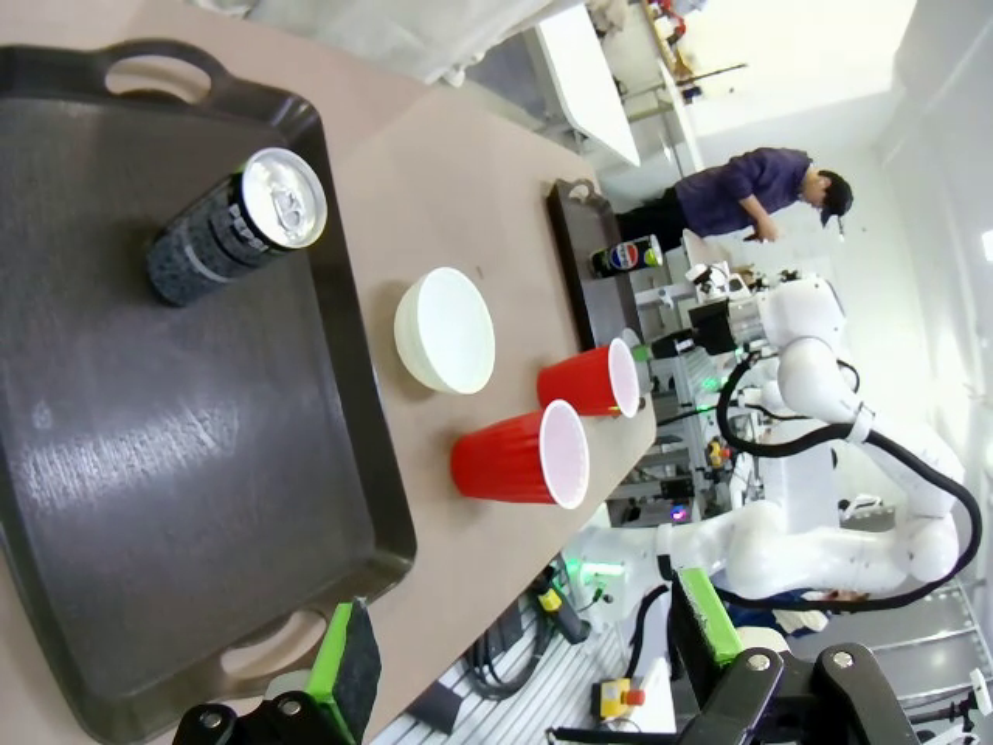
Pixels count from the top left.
Tell me the distance from the viewpoint to the can seen at column 264, row 213. In centimeters, please. Leave out the unit.
23.1
Okay, and how long is the red cup seen at column 529, row 458? In centimeters, please. Leave out the unit.
12.9
Is the red cup seen at column 529, row 458 small enough across to fit a 3.6 centimetres opening? Yes or no?
No
How far away from the viewer does the red cup seen at column 529, row 458 sit? In centimeters, please. Leave out the unit.
45.7
Depth-wise, which is further back, the white bowl seen at column 442, row 325 or the tray seen at column 202, row 488?
white bowl
